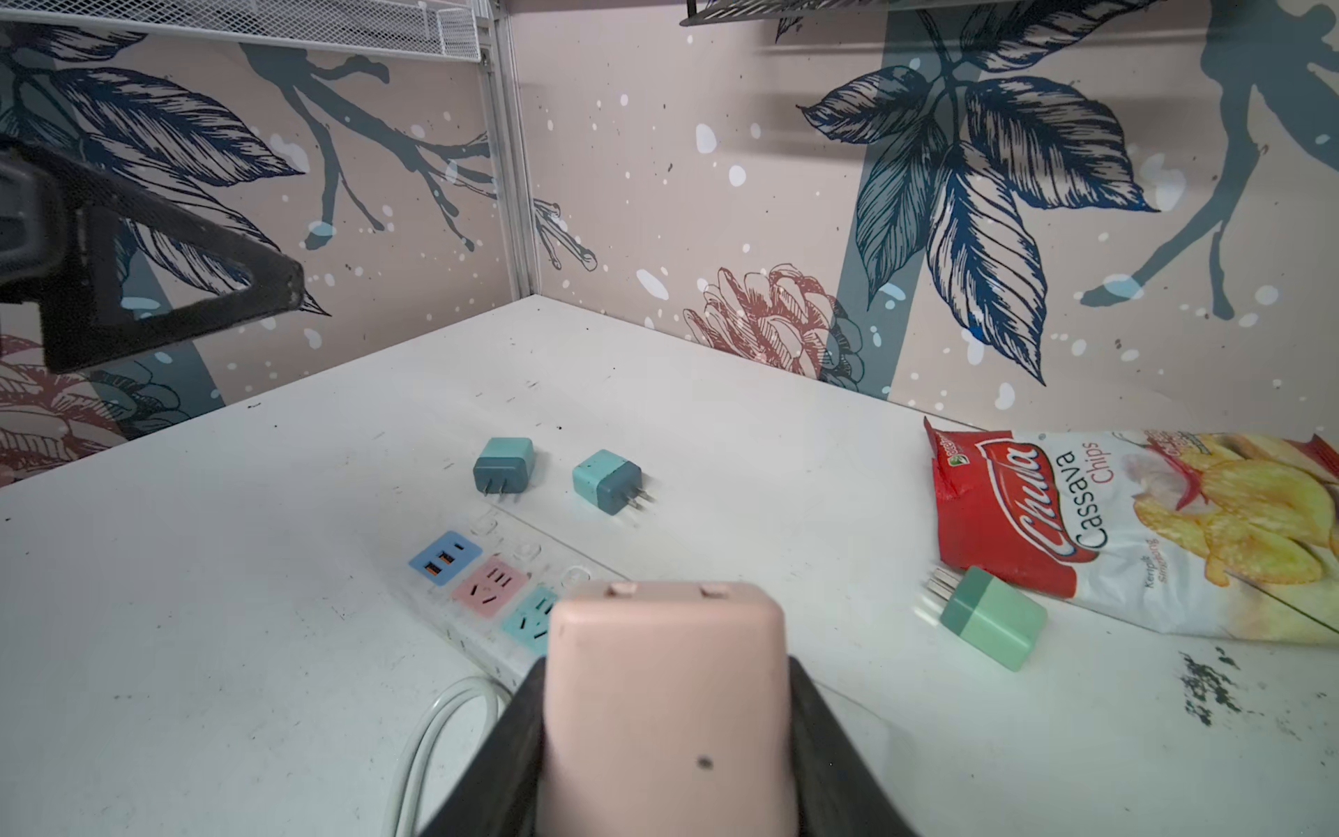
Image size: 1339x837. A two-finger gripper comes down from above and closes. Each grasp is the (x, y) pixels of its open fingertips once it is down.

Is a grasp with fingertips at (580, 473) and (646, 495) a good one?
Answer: Yes

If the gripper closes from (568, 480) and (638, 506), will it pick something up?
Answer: Yes

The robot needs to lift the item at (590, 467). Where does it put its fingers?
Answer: [[569, 474], [653, 495]]

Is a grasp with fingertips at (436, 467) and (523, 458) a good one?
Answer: No

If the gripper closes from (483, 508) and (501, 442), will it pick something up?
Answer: Yes

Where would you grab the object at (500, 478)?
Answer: [[460, 482], [550, 471]]

